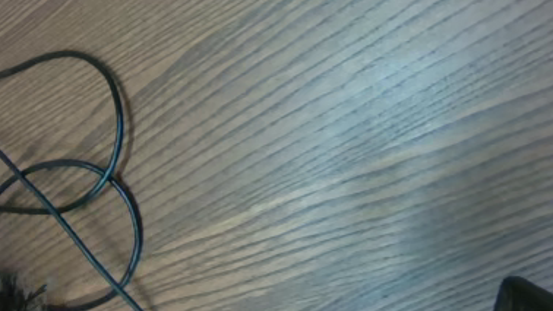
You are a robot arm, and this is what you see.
Can you see whether the surface at (170, 183) or the surface at (455, 265) is farther from the camera? -> surface at (170, 183)
Depth of the surface at (449, 186) from the viewer (cm)? Leave out the unit. -> 28.2
Estimate the distance between the camera and the surface at (376, 102). Report lengths in cm. Leave out the unit. -> 29.2
